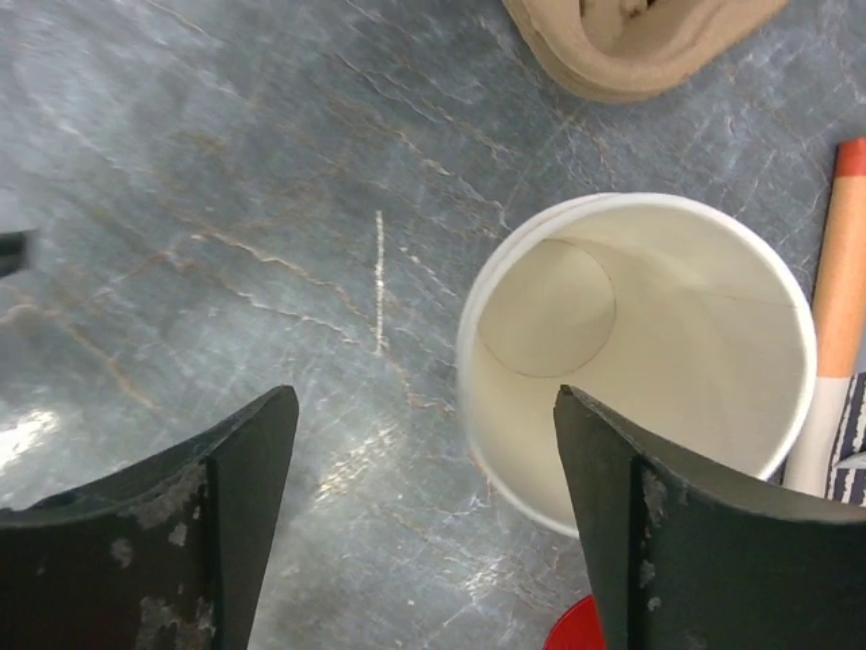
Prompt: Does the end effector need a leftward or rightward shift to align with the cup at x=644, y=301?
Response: Right

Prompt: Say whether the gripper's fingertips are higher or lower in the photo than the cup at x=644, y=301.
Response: Lower

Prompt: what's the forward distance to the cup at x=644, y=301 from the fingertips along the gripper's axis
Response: 56 mm

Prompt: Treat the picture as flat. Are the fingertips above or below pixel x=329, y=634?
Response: Above

